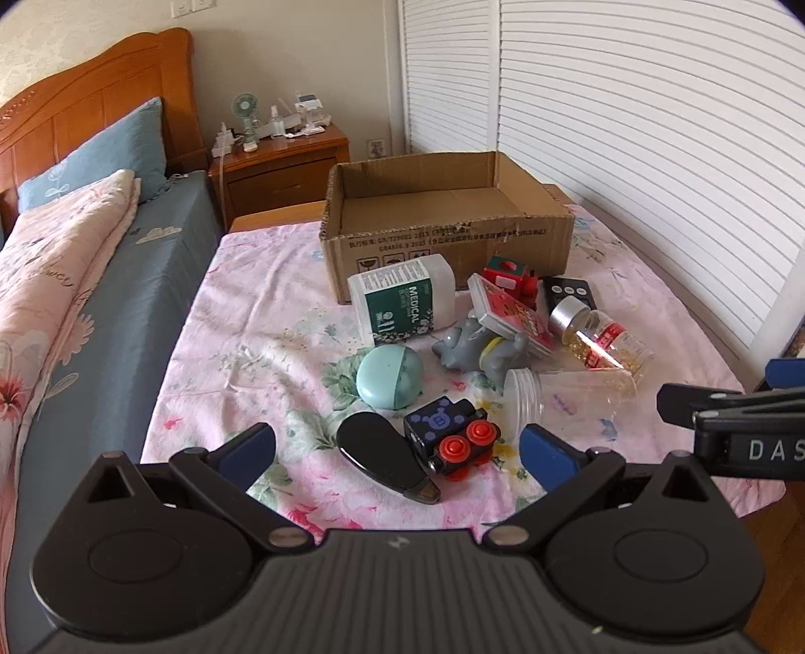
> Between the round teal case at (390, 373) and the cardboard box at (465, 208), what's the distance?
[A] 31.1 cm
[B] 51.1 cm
A
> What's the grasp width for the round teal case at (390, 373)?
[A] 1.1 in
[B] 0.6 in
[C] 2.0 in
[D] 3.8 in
C
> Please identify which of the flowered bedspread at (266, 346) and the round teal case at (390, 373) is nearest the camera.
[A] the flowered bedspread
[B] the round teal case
B
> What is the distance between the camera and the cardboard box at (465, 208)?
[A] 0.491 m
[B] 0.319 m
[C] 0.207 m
A
